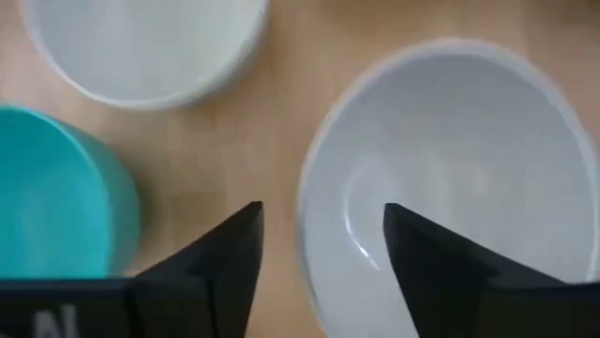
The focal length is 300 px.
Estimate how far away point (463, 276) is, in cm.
6.5
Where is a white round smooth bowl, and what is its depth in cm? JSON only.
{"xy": [146, 53], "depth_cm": 22.2}
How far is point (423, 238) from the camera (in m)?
0.079
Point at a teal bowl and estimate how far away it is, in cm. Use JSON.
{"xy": [69, 209], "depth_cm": 23.5}
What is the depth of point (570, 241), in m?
0.156
